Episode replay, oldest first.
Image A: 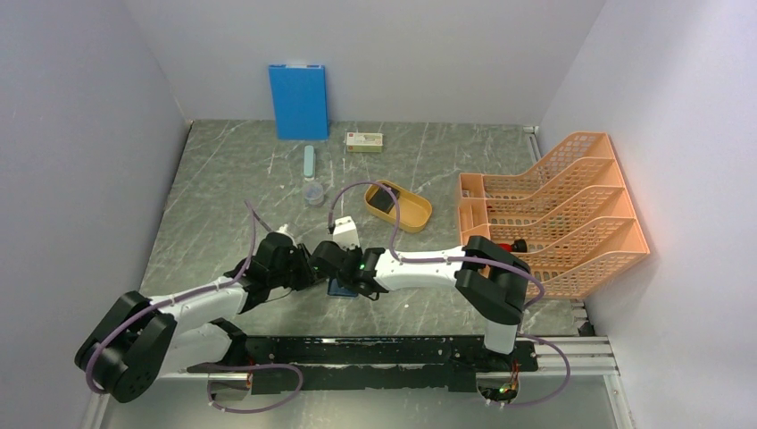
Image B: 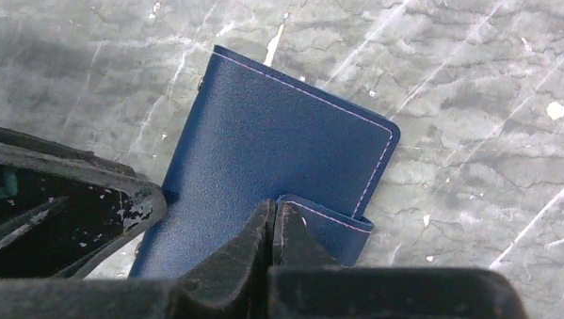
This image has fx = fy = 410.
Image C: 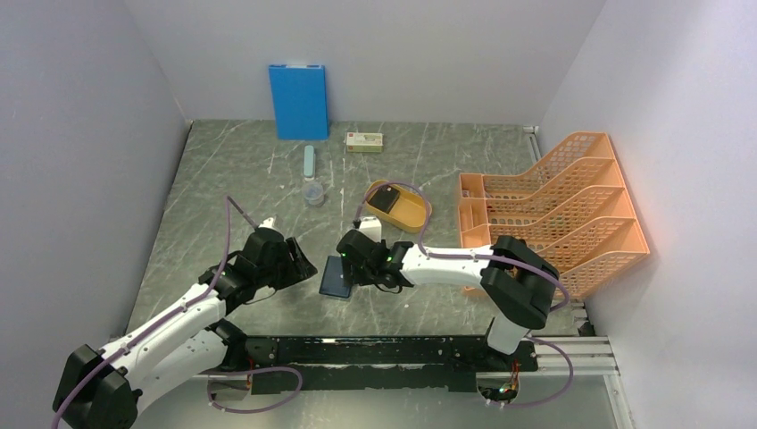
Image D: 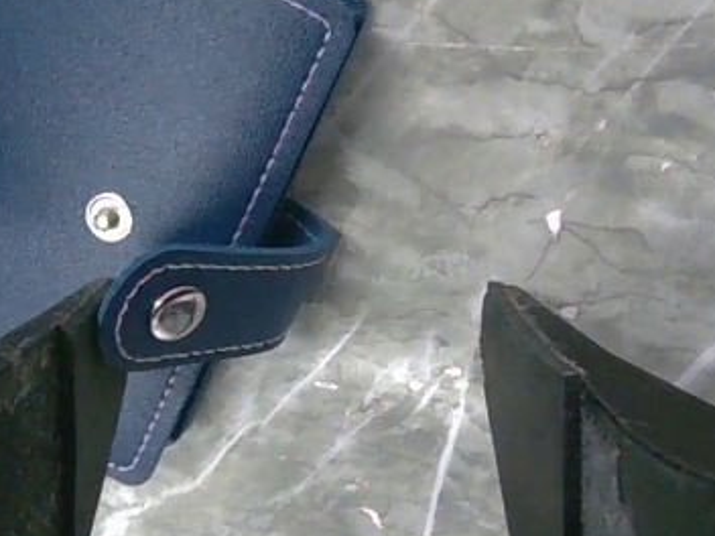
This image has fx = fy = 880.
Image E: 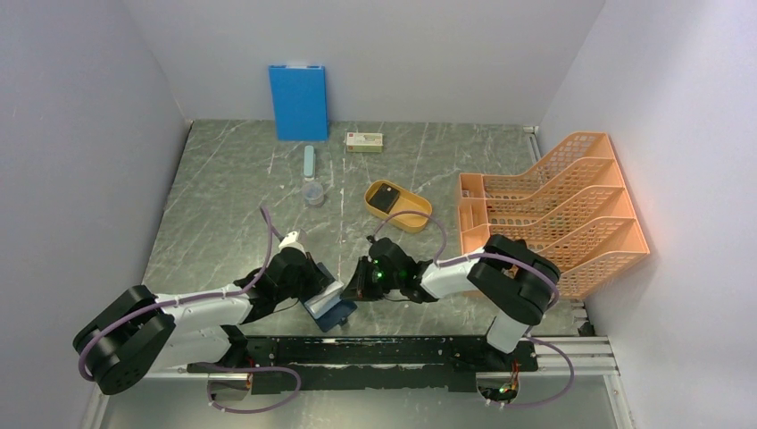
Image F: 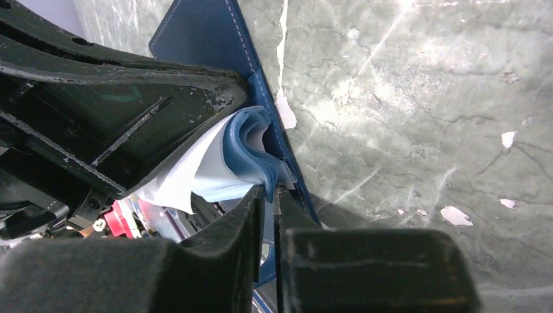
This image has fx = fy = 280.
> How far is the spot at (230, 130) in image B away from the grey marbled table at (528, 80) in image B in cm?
12.2 cm.
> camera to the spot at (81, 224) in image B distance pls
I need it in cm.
12.4 cm.
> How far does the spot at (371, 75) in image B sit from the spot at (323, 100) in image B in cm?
2.2 cm.
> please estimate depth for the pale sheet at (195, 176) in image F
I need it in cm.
14.3 cm.
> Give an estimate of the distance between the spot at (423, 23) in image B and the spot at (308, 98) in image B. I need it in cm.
5.4 cm.
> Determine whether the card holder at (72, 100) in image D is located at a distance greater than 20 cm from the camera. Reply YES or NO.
NO.
